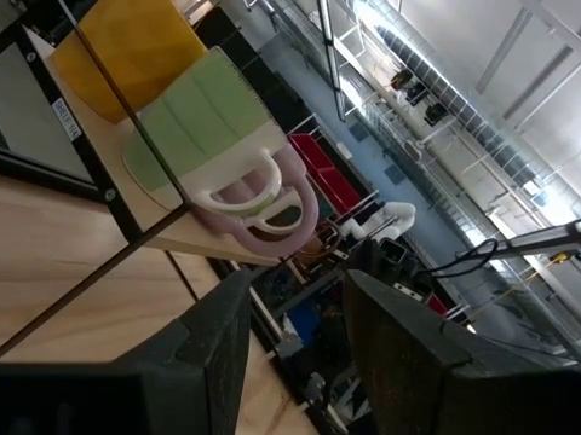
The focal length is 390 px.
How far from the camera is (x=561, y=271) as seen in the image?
13.806 feet

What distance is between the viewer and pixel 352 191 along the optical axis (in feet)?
14.51

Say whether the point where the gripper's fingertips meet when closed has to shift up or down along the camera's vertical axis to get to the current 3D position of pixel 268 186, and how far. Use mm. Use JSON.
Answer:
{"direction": "up", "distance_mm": 41}

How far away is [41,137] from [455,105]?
11.607ft

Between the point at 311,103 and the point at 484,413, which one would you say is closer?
the point at 484,413

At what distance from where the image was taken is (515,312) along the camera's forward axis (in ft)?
14.89

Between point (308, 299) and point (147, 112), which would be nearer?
point (147, 112)

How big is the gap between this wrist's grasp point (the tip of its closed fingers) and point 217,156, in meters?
0.17

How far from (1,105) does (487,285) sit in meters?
4.83

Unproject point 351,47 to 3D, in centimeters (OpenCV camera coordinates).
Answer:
(67.3, -189.8, 443.4)

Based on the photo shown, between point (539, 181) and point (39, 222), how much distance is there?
415.4 centimetres

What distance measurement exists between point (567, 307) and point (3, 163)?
17.235ft

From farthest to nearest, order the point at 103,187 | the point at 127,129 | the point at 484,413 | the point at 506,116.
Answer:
1. the point at 506,116
2. the point at 127,129
3. the point at 103,187
4. the point at 484,413

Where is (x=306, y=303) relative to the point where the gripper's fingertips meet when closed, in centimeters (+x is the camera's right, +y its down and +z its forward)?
(11.0, 61.1, 276.1)

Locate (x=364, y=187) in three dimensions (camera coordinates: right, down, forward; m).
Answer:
(0.829, -0.334, 4.502)

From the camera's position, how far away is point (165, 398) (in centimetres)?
4.1

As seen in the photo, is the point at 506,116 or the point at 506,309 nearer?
the point at 506,116

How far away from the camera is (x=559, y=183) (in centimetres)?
363.6

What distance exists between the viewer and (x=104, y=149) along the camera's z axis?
10.04 inches

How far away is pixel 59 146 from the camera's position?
7.974ft

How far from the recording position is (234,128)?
0.839 feet

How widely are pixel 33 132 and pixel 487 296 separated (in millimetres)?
4670

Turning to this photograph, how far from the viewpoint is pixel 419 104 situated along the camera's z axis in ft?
14.29

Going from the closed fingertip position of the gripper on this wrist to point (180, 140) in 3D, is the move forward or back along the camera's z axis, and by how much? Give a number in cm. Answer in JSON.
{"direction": "forward", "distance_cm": 14.6}

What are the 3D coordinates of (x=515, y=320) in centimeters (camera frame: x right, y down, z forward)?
(251.3, 116.5, 453.7)

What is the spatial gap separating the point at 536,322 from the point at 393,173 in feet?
7.50

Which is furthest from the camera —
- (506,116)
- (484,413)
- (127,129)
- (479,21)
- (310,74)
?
(310,74)
